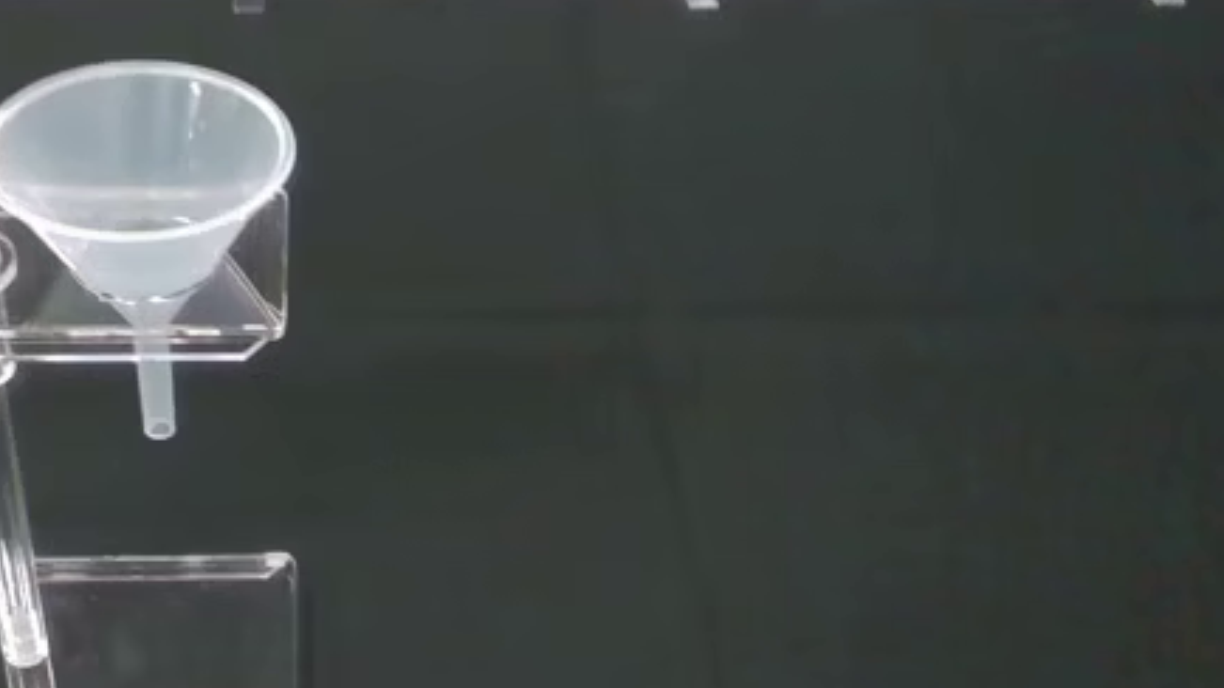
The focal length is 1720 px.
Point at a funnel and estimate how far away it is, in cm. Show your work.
Pixel: (133, 167)
Edges: (76, 276), (291, 135)
Size in pixels = sqrt((291 - 76)**2 + (276 - 135)**2) = 257 px
Physical size ~ 7.3 cm
Distance from the camera = focal length * physical size / size in pixels = 1720 * 7.3 / 257 = 48.9 cm
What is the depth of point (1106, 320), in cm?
81.2
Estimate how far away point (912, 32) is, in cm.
101.5
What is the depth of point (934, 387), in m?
0.771
